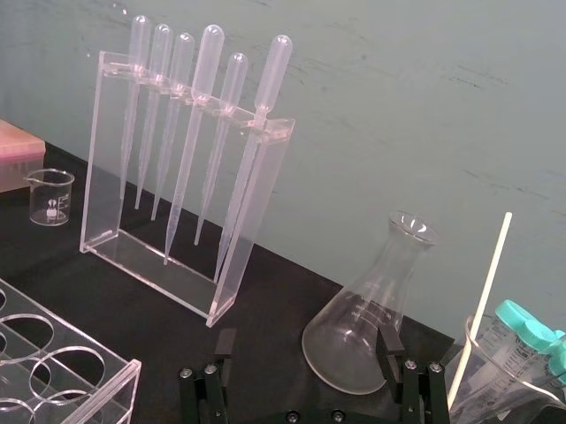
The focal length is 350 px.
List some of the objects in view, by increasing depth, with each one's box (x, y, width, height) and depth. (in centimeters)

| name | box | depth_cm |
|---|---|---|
| plastic transfer pipette | [164, 25, 61, 240] | 23.4 |
| plastic transfer pipette | [195, 53, 53, 192] | 23.5 |
| plastic transfer pipette | [214, 35, 79, 247] | 23.6 |
| plastic transfer pipette | [151, 33, 44, 188] | 24.6 |
| teal cap centrifuge tube | [517, 320, 39, 32] | 25.0 |
| plastic transfer pipette | [135, 24, 38, 185] | 25.4 |
| plastic transfer pipette | [119, 15, 32, 185] | 26.2 |
| teal cap centrifuge tube | [495, 299, 43, 33] | 27.4 |
| small glass beaker | [442, 315, 124, 109] | 27.8 |
| glass erlenmeyer flask | [302, 212, 136, 183] | 29.8 |
| small glass beaker | [26, 169, 48, 57] | 34.7 |
| clear acrylic pipette stand | [80, 52, 214, 275] | 35.3 |
| pink pipette tip box | [0, 120, 45, 73] | 37.9 |

